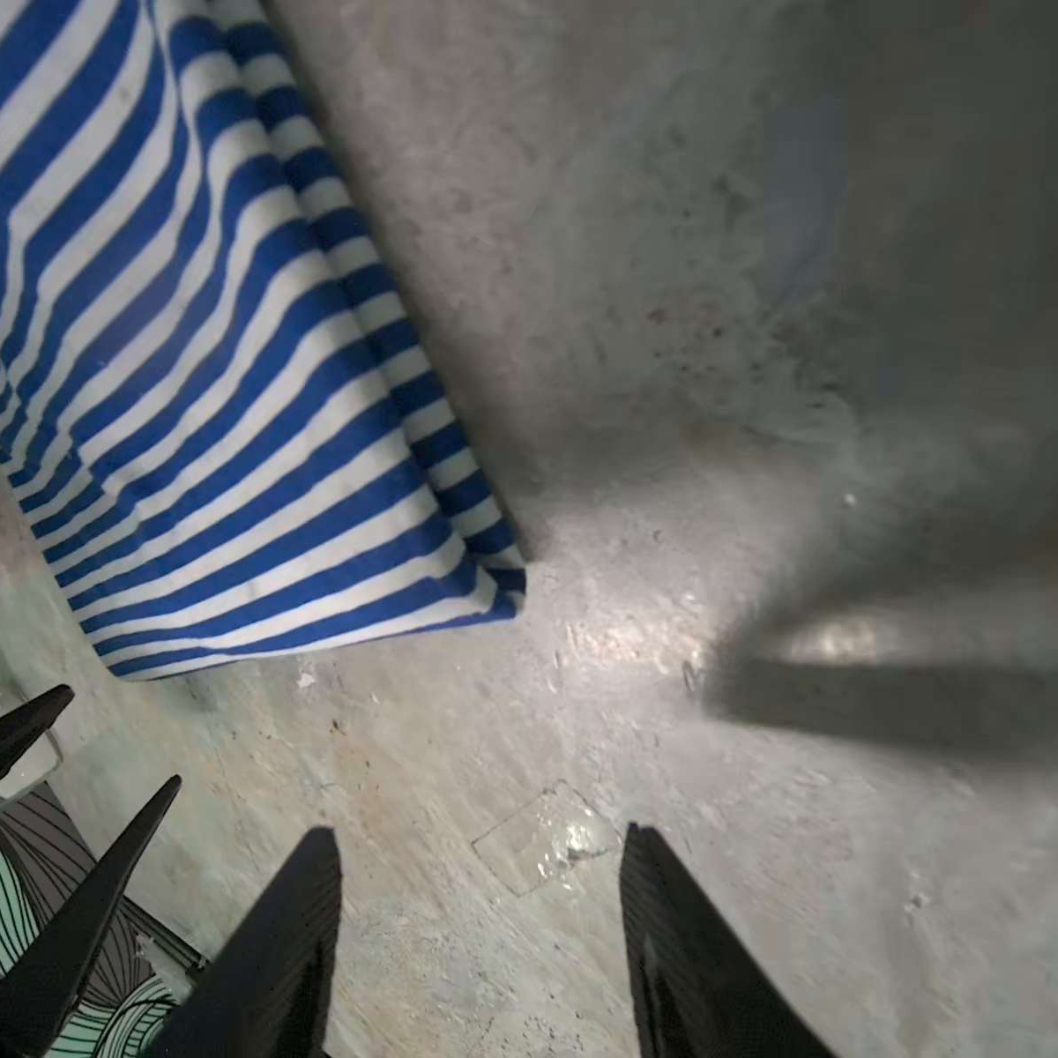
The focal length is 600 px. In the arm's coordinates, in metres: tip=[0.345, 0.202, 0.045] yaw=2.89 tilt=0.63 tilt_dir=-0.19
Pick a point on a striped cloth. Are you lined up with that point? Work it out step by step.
Striped cloth: pixel (74, 167)
Where the gripper would land, going straight down: (577, 707)
Error right in the picture ≈ -0.095 m
Error up in the picture ≈ 0.090 m
Picture right, in the arm's axes = (cos(yaw), sin(yaw)) = (cos(2.89), sin(2.89)) = (-0.969, 0.249)
Picture up, in the arm's axes = (-sin(yaw), cos(yaw)) = (-0.249, -0.969)
Move = error right × picture right + error up × picture up = -0.095 × (-0.969, 0.249) + 0.090 × (-0.249, -0.969) = (0.070, -0.111) m
Target = tip + move = (0.345, 0.202) + (0.070, -0.111) = (0.415, 0.091) m
Length of the move = √(0.070² + (-0.111)²) = 0.131 m
Lined up (within 0.02 m)? 0.131 ≥ 0.02, so no
